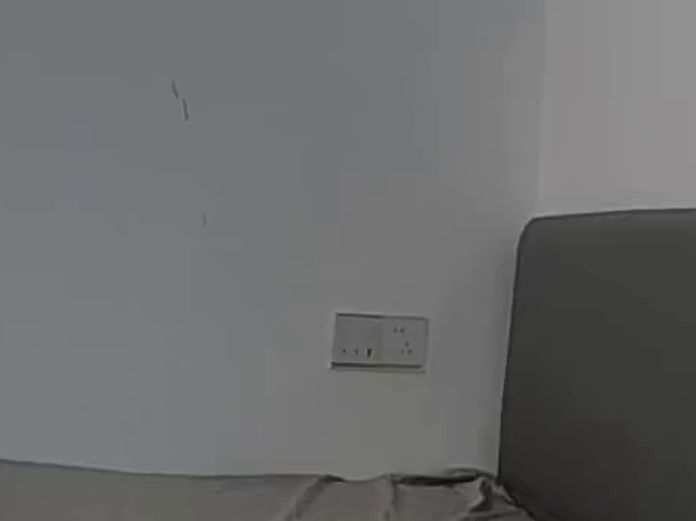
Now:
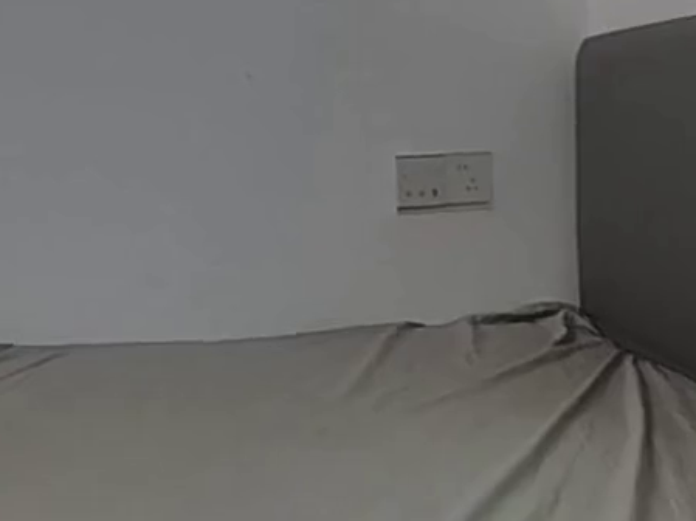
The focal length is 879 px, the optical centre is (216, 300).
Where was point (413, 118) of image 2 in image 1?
[356, 278]
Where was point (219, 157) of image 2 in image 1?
[163, 293]
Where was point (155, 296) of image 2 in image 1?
[83, 422]
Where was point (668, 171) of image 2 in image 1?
[600, 355]
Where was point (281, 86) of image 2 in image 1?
[233, 231]
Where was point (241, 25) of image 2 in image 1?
[202, 167]
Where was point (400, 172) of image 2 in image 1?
[338, 330]
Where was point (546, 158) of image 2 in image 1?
[479, 330]
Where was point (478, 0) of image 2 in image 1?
[432, 170]
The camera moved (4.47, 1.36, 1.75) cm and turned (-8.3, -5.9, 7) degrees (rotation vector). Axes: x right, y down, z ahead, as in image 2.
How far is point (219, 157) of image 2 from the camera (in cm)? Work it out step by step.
Same point in image 1: (163, 293)
Lens distortion: small
Corrected for the turn = (163, 293) rotated by (8.3, 5.9, -7) degrees = (245, 166)
Parallax in x = 245 - 219 = 26 px
Pixels from centre = 245 - 216 = 29 px
Depth = (focal length * move right - pixels from centre * move ahead) / parallax = (879 * 4.47 - 29 * 1.75) / 26 = (3929.13 - 50.75) / 26 = 3878.38 / 26 = 149.2 cm
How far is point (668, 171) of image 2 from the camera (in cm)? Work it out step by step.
Same point in image 1: (600, 355)
Lens distortion: too large to triangulate
Depth by eye ~ 114.5 cm
